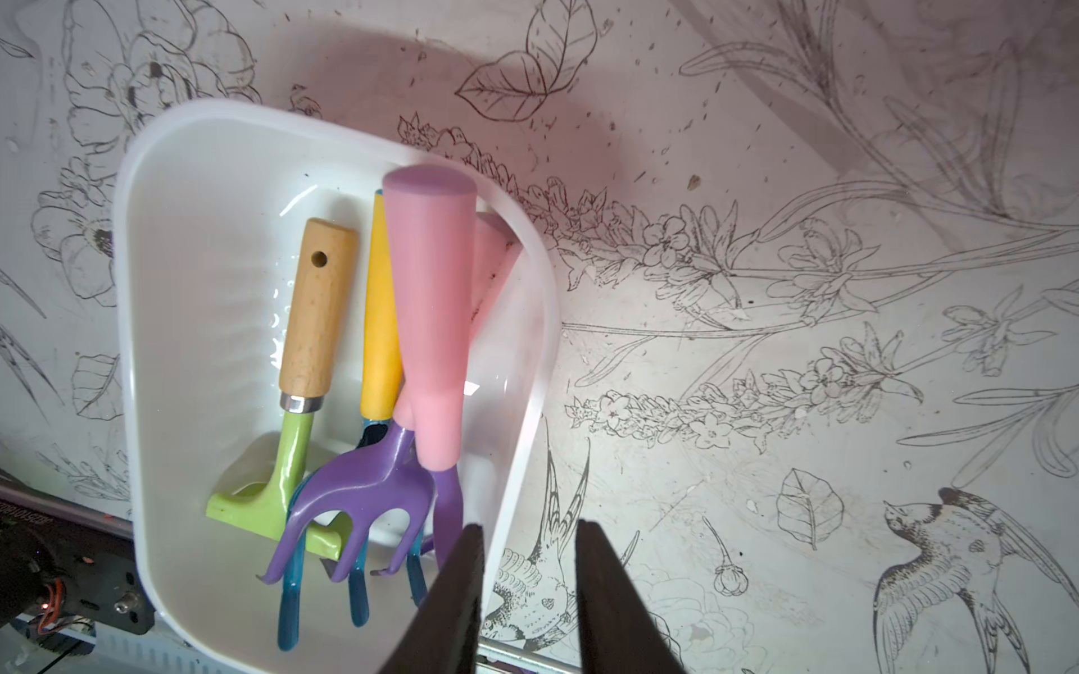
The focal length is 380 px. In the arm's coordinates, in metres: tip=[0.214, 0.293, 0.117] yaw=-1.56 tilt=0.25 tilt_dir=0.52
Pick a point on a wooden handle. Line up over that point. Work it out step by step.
Wooden handle: at (331, 244)
Spot straight below the gripper: (558, 377)
Offset right in the image ≈ -0.103 m
Offset up in the image ≈ 0.064 m
Image right, in the arm's axes = (cos(yaw), sin(yaw)) = (cos(-1.56), sin(-1.56)) = (0.011, -1.000)
Image up, in the arm's axes = (-sin(yaw), cos(yaw)) = (1.000, 0.011)
Move = offset right · image right + offset up · image up = -0.103 · (0.011, -1.000) + 0.064 · (1.000, 0.011) = (0.063, 0.104) m
Goal = tip + move = (0.214, 0.293) + (0.063, 0.104) = (0.277, 0.397) m
Distance to move = √(0.063² + 0.104²) = 0.122 m
Lined up already (within 0.02 m)? 0.122 ≥ 0.02, so no
